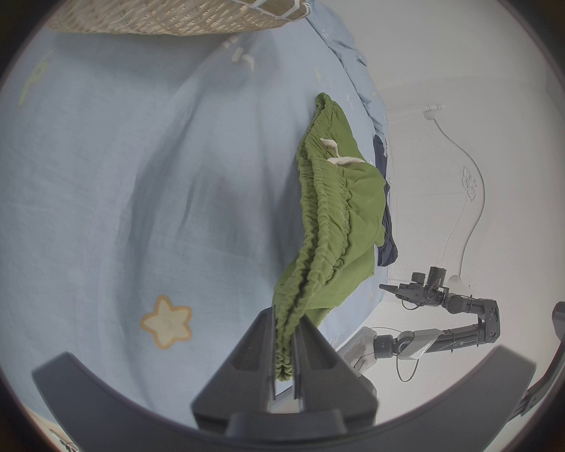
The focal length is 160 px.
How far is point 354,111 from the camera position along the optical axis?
0.414m

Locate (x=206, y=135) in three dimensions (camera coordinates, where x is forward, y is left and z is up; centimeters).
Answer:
(10.0, 5.7, 6.8)

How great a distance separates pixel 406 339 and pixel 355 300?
0.873ft

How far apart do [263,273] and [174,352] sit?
0.098m

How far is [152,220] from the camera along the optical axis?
0.253 ft

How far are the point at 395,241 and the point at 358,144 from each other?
28.80 inches

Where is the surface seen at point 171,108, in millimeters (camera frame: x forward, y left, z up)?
(77, 75, 81)

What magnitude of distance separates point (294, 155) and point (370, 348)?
0.590 metres

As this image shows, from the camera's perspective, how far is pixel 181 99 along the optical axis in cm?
8.1

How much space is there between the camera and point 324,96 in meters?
0.219

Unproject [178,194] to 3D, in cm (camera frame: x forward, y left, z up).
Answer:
(8.9, 6.7, 2.1)

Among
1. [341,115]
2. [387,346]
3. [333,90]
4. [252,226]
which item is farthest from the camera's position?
[387,346]

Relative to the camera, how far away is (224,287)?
0.112m

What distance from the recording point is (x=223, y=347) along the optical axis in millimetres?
104

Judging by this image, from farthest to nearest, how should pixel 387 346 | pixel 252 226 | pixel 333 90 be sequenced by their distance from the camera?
1. pixel 387 346
2. pixel 333 90
3. pixel 252 226

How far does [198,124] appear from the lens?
0.309 ft

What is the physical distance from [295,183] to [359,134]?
406mm

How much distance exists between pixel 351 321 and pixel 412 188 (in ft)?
3.113

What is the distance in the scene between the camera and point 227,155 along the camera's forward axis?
114mm

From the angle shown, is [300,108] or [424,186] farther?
[424,186]

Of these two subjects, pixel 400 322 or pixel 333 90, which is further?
pixel 400 322

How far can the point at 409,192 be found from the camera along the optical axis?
833 millimetres

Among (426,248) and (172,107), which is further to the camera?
(426,248)
